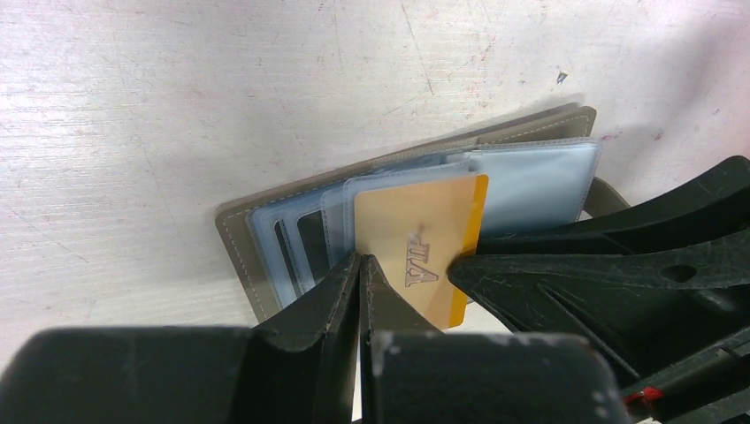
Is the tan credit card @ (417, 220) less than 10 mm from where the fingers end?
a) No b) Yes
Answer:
a
